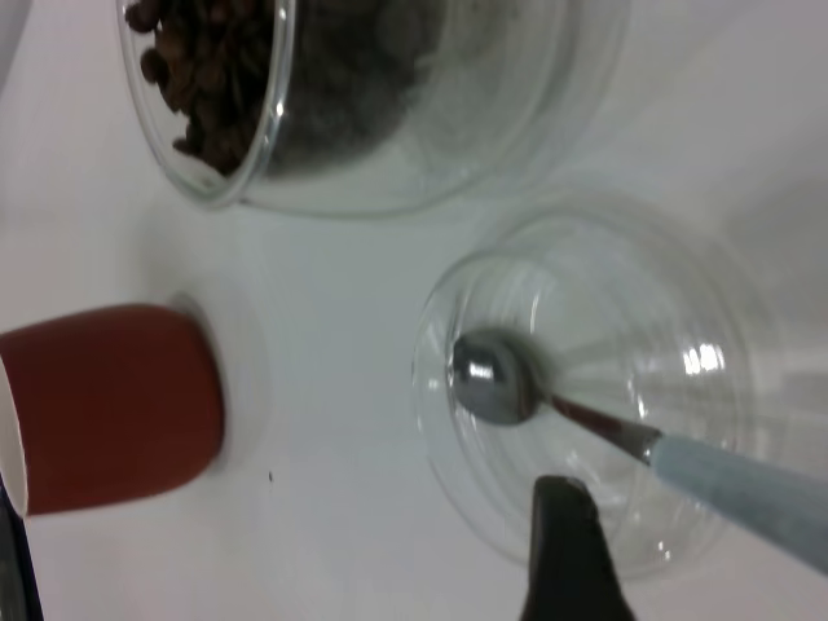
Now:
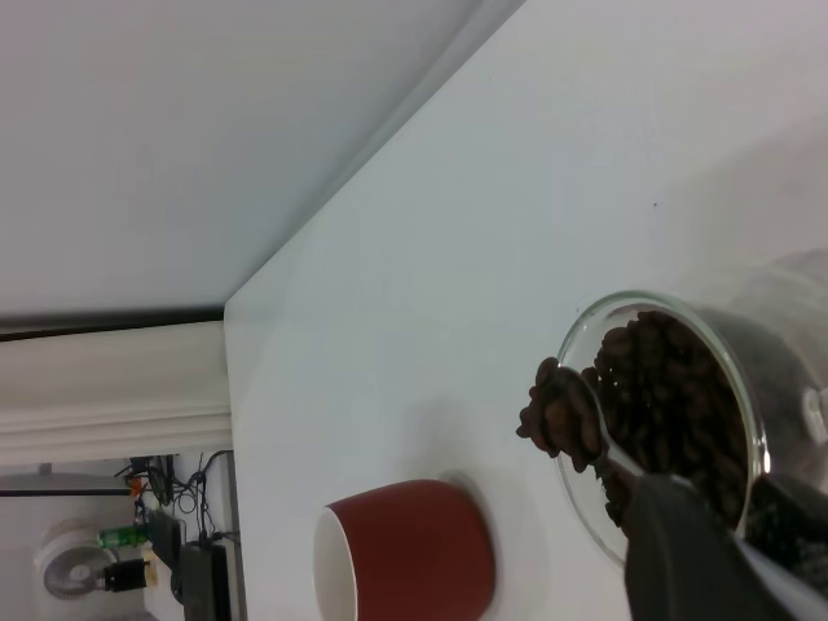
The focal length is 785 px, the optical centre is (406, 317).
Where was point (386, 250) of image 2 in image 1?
[85, 51]
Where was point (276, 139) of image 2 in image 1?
out of view
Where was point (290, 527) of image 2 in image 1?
hidden
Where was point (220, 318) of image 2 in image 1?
out of view
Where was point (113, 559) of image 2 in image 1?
out of view
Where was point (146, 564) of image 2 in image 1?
out of view
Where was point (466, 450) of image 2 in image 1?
[182, 264]
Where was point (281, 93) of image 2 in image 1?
out of view
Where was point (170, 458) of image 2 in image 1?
out of view
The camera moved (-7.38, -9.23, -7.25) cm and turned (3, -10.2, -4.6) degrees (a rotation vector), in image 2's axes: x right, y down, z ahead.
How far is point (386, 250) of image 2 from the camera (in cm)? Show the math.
In image 1: (85, 51)
Lens distortion: small
With the camera's turn undone = (85, 51) rotated by (-3, 10.2, 4.6) degrees = (261, 91)
Parallax in y = 91 − 250 = -159 px
Pixels from centre = 91 − 317 = -226 px
Depth = (focal length × move down − pixels from centre × move ahead) ÷ parallax = (785 × (-9.23) − (-226) × (-7.25)) ÷ (-159) = (-7245.55 − 1638.5) ÷ (-159) = -8884.05 ÷ (-159) = 55.9 cm
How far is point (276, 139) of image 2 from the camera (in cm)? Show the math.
In image 1: out of view, so can't triangulate
Depth ≈ 56.7 cm
